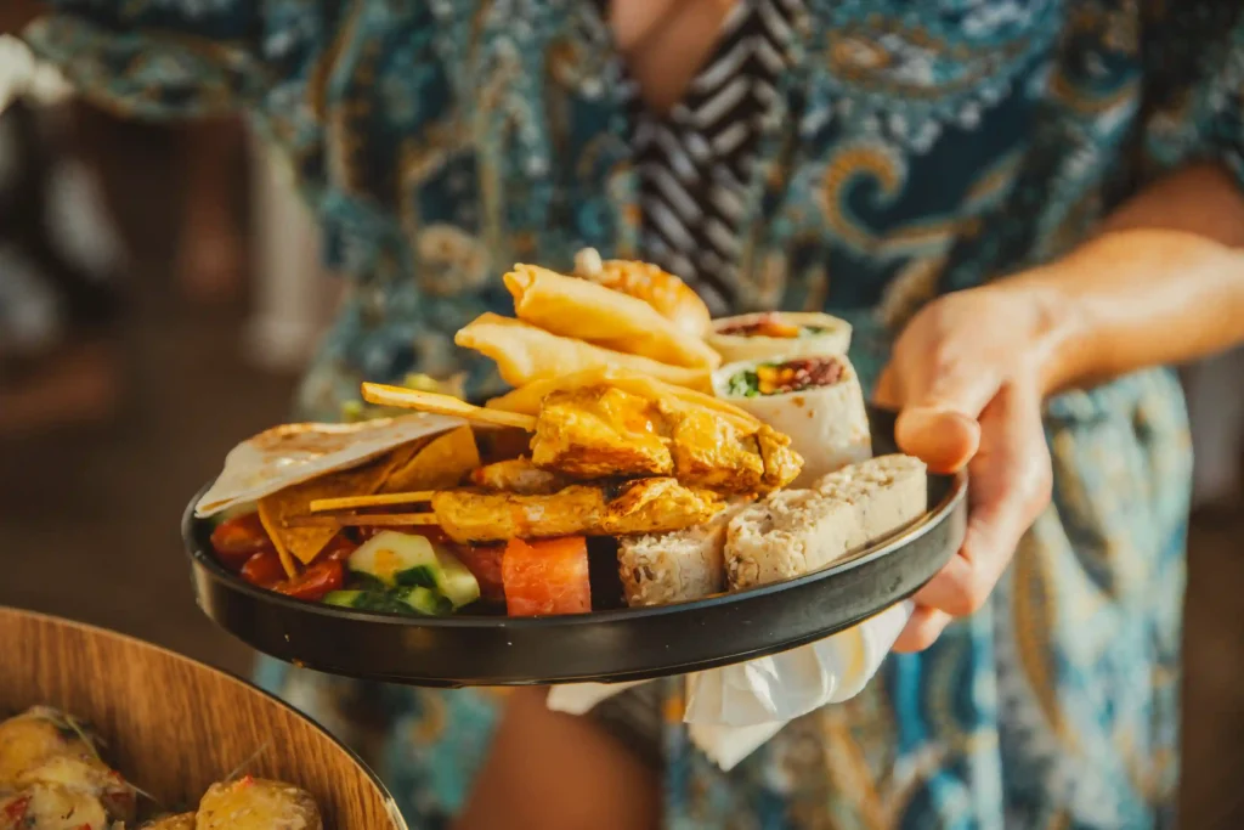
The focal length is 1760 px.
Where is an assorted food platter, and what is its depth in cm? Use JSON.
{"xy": [581, 504], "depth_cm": 56.7}
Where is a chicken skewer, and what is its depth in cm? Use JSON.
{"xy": [632, 438], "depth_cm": 58.1}
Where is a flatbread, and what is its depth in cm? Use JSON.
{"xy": [309, 455], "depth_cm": 60.2}
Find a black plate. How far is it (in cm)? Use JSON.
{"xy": [599, 628], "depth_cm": 50.4}
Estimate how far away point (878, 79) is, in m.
0.800
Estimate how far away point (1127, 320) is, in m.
0.787
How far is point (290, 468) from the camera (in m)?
0.589
